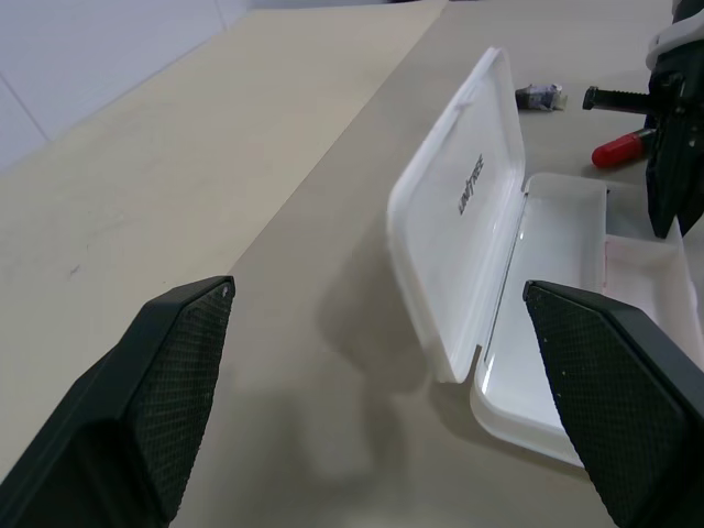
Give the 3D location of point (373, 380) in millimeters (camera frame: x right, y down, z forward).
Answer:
(11, 61, 233)

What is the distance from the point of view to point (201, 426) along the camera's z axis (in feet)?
0.26

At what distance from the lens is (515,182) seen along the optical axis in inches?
10.97

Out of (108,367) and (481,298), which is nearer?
(108,367)

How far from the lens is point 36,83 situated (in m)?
0.53

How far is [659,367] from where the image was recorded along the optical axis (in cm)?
6.3

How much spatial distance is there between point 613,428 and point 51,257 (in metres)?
0.45

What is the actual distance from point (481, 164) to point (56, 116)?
57.8cm

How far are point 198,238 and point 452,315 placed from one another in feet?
0.84

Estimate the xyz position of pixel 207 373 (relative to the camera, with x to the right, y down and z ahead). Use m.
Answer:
(-0.028, 0.021, 0.084)

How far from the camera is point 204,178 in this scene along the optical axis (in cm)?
44.7

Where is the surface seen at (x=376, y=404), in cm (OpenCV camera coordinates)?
(1.3, 7.1, 22.2)

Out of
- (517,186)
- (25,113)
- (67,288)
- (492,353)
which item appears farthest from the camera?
(25,113)

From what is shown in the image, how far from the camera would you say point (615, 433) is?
0.227ft

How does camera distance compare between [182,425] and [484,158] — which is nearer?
[182,425]

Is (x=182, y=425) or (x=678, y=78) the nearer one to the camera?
(x=182, y=425)

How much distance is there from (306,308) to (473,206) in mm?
123

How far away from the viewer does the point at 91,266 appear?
0.37 meters

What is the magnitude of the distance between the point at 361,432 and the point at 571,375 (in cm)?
14.8

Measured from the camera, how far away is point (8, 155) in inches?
20.68

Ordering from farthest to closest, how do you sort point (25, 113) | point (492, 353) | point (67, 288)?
point (25, 113) → point (67, 288) → point (492, 353)

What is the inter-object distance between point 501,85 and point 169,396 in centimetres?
25.6

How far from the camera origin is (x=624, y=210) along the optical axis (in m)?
0.29
